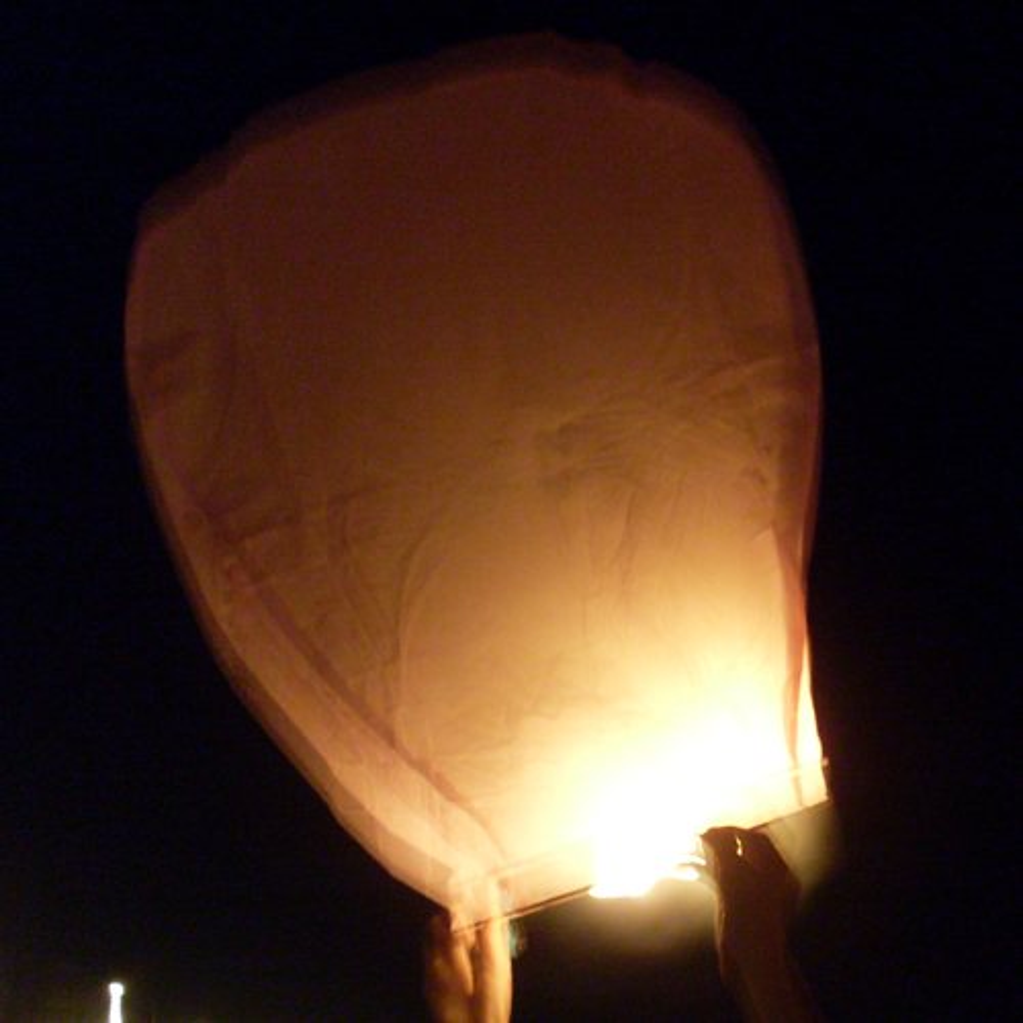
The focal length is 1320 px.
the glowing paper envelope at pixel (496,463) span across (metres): 0.69
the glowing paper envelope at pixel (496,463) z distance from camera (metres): 1.38
